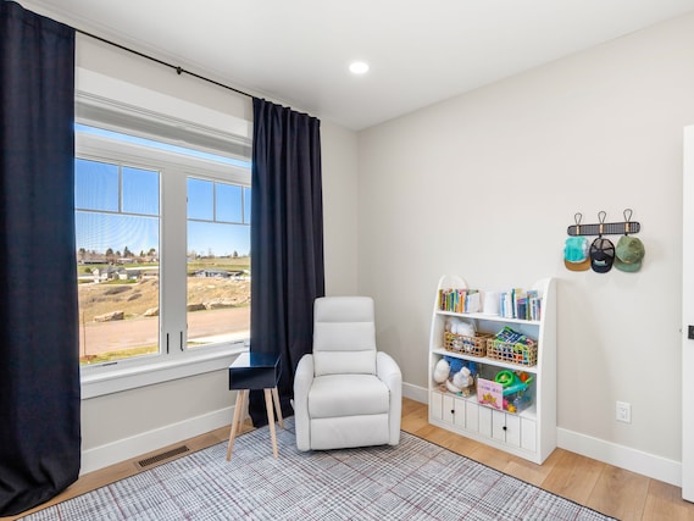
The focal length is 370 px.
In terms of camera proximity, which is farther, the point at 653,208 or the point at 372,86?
the point at 372,86

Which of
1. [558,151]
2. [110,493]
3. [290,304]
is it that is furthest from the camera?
[290,304]

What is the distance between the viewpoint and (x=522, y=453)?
2.34 meters

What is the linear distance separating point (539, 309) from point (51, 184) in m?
2.96

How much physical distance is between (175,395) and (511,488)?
2.22 m

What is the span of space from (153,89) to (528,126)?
2585 millimetres

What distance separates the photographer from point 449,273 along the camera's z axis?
3107mm

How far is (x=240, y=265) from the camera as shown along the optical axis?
3.14 m

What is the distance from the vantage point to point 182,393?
2705mm

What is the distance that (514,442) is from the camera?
2381 millimetres

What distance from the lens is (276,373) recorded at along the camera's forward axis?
8.32 feet

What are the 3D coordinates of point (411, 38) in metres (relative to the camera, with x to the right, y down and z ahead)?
(0.40, -1.36, 2.29)

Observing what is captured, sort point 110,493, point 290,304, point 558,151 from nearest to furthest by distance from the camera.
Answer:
point 110,493
point 558,151
point 290,304

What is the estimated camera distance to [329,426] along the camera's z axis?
2.38 meters

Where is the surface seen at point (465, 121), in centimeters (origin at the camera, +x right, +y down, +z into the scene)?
(96, -113, 300)

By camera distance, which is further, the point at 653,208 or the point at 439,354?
the point at 439,354

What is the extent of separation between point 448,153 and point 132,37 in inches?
92.6

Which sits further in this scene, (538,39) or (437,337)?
(437,337)

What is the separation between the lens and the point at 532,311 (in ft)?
7.85

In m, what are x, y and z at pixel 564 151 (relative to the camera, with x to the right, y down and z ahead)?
(1.45, -0.72, 2.45)

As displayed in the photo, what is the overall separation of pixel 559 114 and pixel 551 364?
1671mm

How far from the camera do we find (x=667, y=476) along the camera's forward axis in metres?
2.03

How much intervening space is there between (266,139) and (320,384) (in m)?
1.93
